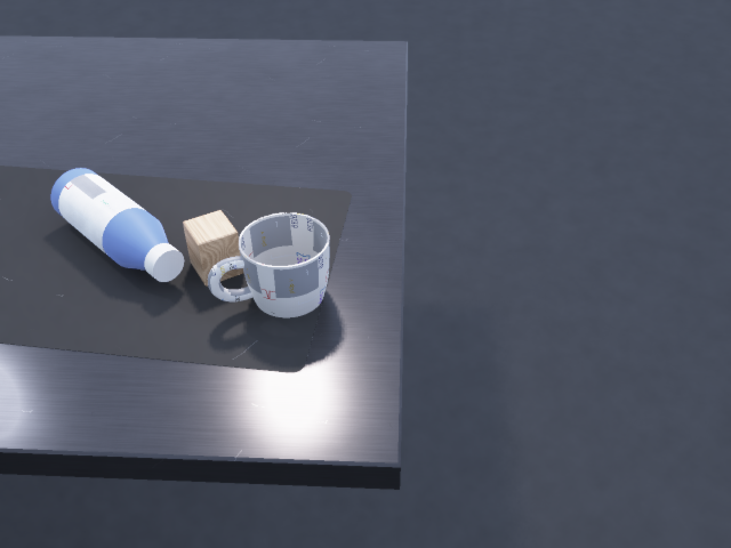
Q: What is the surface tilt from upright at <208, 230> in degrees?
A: 90
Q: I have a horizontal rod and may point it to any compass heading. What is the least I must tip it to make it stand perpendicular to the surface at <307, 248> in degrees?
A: 7
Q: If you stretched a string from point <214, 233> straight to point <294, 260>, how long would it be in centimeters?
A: 7.3
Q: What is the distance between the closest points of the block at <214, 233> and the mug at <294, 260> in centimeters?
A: 1.4
